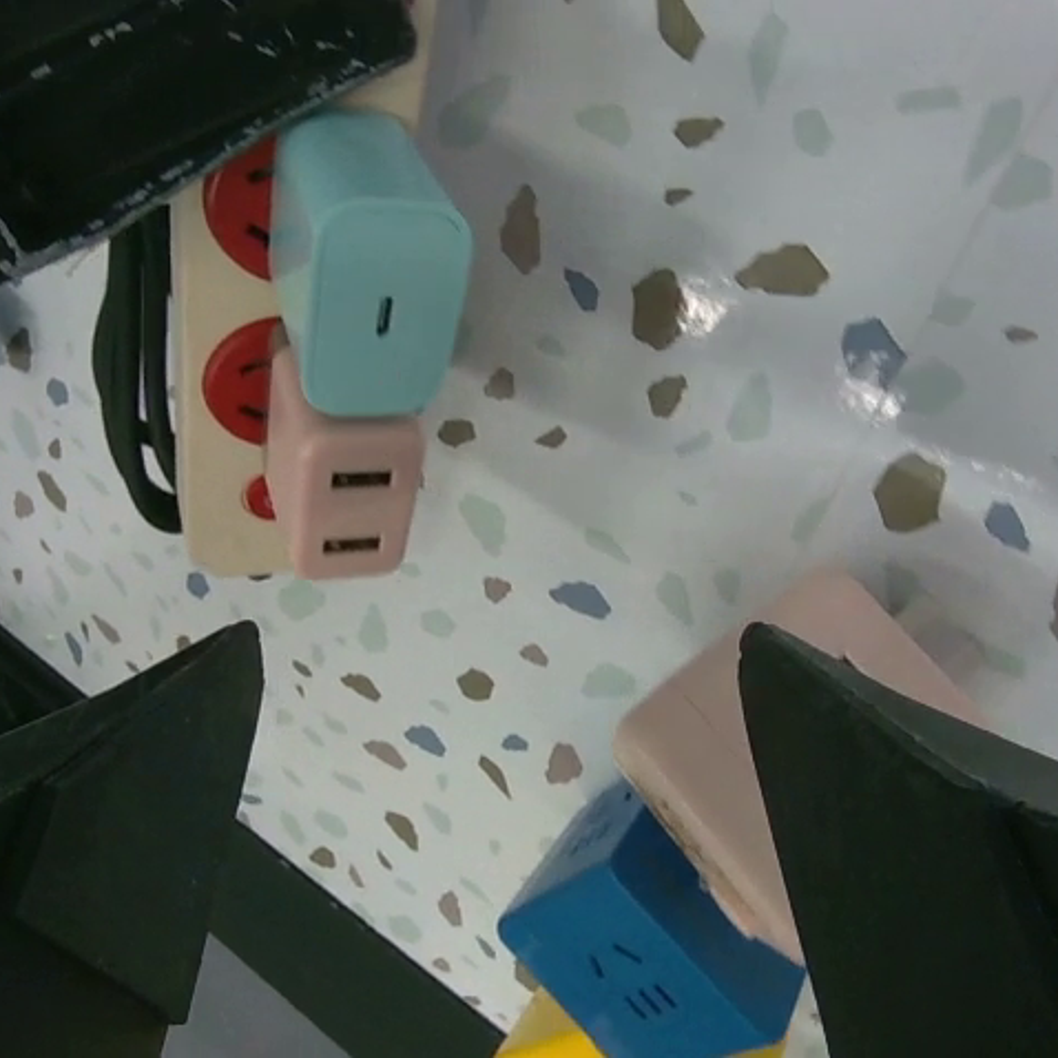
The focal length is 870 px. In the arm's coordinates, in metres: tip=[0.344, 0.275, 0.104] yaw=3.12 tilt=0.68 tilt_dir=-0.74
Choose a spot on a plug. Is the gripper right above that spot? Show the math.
Plug: at (372, 244)
Where the gripper would land: (692, 475)
Error right in the picture ~ -0.028 m
Error up in the picture ~ 0.062 m
Picture right, in the arm's axes = (cos(yaw), sin(yaw)) = (cos(3.12), sin(3.12)) = (-1.000, 0.022)
Picture up, in the arm's axes = (-sin(yaw), cos(yaw)) = (-0.022, -1.000)
Move = error right * picture right + error up * picture up = -0.028 * (-1.000, 0.022) + 0.062 * (-0.022, -1.000) = (0.027, -0.063) m
Target = tip + move = (0.344, 0.275) + (0.027, -0.063) = (0.371, 0.212) m
Length of the move = sqrt(0.027**2 + (-0.063)**2) = 0.069 m
Lined up (within 0.02 m)? 0.069 >= 0.02, so no
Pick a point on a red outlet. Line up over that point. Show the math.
Red outlet: at (240, 366)
Where the gripper would land: (692, 475)
Error right in the picture ~ -0.085 m
Error up in the picture ~ 0.030 m
Picture right, in the arm's axes = (cos(yaw), sin(yaw)) = (cos(3.12), sin(3.12)) = (-1.000, 0.022)
Picture up, in the arm's axes = (-sin(yaw), cos(yaw)) = (-0.022, -1.000)
Move = error right * picture right + error up * picture up = -0.085 * (-1.000, 0.022) + 0.030 * (-0.022, -1.000) = (0.084, -0.032) m
Target = tip + move = (0.344, 0.275) + (0.084, -0.032) = (0.428, 0.243) m
Length of the move = sqrt(0.084**2 + (-0.032)**2) = 0.090 m
Already lined up (within 0.02 m)? 0.090 >= 0.02, so no
